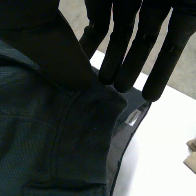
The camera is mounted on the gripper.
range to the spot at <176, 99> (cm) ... 54.4
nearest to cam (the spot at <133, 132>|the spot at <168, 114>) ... spot at <133, 132>
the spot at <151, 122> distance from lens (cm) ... 35.3
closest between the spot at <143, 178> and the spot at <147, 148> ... spot at <143, 178>
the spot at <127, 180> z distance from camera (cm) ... 20.6
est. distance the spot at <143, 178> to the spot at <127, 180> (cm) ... 2.5
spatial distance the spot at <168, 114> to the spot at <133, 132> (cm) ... 17.0
